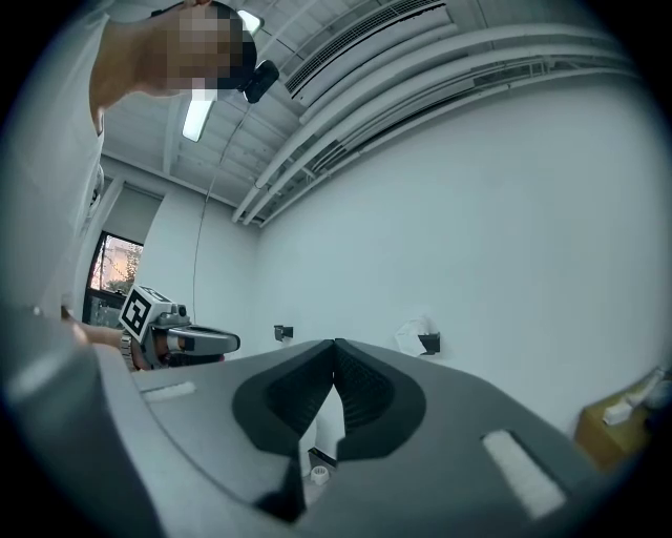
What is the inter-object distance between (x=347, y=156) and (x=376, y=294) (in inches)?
50.51

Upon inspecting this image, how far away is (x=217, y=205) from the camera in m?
2.127

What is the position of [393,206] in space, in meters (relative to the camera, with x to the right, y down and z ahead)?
(0.383, -0.399, 1.000)

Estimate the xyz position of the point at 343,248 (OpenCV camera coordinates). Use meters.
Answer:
(0.056, -0.130, 1.202)

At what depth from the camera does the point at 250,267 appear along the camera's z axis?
2337 millimetres

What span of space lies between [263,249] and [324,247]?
141.6cm

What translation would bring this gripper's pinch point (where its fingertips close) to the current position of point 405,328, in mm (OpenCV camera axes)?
(335, 245, 581)

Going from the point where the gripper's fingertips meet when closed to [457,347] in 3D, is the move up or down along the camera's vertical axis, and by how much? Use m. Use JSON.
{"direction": "down", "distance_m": 0.325}

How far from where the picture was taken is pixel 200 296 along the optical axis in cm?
171.3

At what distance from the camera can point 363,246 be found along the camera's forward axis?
1083 mm

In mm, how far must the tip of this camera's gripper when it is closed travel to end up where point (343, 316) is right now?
992

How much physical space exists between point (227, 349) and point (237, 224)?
8.891ft

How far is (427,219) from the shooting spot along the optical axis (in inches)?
32.52

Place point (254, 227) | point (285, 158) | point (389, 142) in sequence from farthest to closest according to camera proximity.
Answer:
1. point (254, 227)
2. point (285, 158)
3. point (389, 142)

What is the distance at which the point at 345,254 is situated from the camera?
3.852ft

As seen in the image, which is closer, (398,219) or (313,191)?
(398,219)

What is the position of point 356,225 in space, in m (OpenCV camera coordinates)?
(0.151, -0.304, 1.174)

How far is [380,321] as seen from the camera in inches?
34.48

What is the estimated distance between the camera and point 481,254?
0.603 metres

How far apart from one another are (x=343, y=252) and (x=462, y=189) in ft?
2.897

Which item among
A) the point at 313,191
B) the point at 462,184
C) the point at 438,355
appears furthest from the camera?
the point at 313,191

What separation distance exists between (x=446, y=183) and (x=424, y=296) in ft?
2.261

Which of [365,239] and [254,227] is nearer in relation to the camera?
[365,239]

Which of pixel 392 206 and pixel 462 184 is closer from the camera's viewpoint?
pixel 462 184

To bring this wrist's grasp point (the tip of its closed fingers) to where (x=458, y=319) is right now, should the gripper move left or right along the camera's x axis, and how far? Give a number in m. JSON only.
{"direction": "right", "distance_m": 0.577}

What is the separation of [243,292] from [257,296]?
304 mm

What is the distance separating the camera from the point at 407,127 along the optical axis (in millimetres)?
948
